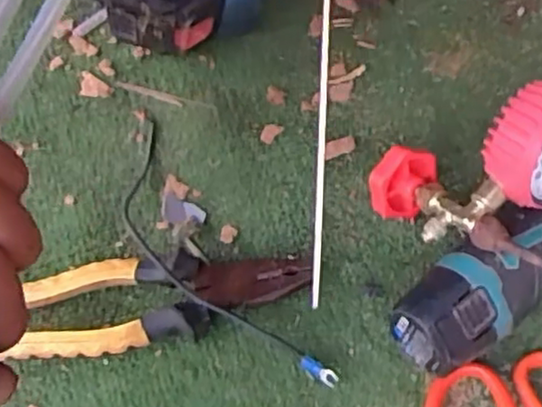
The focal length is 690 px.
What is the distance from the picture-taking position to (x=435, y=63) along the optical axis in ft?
1.57

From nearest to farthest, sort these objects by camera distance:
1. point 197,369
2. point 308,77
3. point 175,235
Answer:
point 197,369 < point 175,235 < point 308,77

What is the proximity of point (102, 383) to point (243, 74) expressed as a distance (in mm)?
214

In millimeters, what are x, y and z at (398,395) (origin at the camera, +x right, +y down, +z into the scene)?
(70, 105, 371)

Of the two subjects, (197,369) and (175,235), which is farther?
(175,235)

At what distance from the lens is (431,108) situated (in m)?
0.46

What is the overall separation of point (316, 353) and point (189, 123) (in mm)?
168

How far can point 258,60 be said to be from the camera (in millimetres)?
469

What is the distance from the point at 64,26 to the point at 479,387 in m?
0.35

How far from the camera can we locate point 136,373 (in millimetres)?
376

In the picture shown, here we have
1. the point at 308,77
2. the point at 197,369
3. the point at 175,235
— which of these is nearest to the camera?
the point at 197,369

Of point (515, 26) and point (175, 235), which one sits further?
point (515, 26)

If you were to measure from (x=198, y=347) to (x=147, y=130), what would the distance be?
0.480ft

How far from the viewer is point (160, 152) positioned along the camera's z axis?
43.8 cm

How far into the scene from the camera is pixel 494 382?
36.3 cm

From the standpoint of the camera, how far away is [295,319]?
382 mm

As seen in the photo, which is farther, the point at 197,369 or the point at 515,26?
the point at 515,26

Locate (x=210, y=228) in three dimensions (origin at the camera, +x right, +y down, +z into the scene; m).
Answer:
(-0.035, 0.015, 0.413)

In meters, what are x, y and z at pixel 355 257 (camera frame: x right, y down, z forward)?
(0.051, 0.032, 0.406)

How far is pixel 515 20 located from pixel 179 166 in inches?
10.59

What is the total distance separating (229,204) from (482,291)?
6.21 inches

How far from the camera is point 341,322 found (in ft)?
1.26

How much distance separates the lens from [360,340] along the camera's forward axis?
0.38 meters
